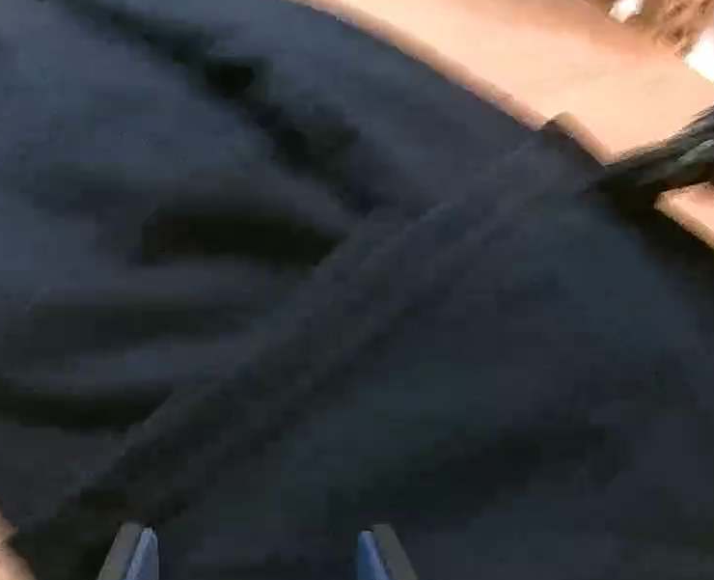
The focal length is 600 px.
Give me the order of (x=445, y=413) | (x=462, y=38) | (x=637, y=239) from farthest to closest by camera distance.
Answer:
(x=462, y=38)
(x=637, y=239)
(x=445, y=413)

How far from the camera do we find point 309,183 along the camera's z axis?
0.696 ft

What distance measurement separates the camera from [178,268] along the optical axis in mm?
178

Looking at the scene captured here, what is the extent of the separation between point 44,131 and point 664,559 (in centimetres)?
26.5

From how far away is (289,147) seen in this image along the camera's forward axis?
0.224 meters

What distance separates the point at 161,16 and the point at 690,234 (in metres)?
0.276

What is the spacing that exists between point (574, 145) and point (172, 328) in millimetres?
208

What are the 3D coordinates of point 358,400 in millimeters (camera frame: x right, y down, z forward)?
(1, 30, 160)

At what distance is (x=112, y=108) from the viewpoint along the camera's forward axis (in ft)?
0.733

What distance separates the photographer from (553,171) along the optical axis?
0.250m

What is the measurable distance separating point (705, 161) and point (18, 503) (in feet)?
1.071

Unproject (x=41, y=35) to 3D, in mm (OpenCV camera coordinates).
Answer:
(-157, -142, 263)

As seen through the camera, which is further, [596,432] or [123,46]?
[123,46]

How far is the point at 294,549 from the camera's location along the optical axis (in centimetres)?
13.1

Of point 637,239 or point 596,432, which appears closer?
point 596,432

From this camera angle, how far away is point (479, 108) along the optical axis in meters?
0.269

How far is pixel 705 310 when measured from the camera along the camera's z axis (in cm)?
22.3

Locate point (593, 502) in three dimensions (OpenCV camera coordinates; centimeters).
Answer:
(7.2, 5.9, 15.7)

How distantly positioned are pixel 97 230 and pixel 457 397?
0.125m

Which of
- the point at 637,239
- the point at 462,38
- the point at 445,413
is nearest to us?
the point at 445,413

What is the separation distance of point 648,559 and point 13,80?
0.312 meters

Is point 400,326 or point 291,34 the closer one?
point 400,326

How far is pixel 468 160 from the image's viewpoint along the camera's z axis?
0.236m
